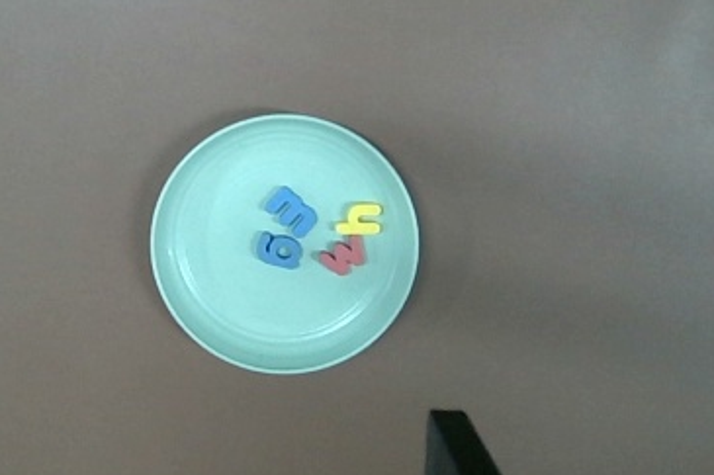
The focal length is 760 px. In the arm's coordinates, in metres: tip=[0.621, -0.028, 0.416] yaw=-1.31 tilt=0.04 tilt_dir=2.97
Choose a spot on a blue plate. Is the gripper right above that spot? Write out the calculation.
Blue plate: at (253, 206)
Going straight down, the gripper lands at: (248, 174)
Error right in the image: about 0.003 m
Error up in the image: about -0.025 m
Image right, in the arm's axes = (cos(yaw), sin(yaw)) = (cos(-1.31), sin(-1.31)) = (0.258, -0.966)
Image up, in the arm's axes = (-sin(yaw), cos(yaw)) = (0.966, 0.258)
Move = error right * image right + error up * image up = 0.003 * (0.258, -0.966) + (-0.025) * (0.966, 0.258) = (-0.023, -0.009) m
Target = tip + move = (0.621, -0.028) + (-0.023, -0.009) = (0.598, -0.037) m
Length of the move = sqrt((-0.023)^2 + (-0.009)^2) = 0.025 m
Lined up (within 0.02 m)? 0.025 >= 0.02, so no
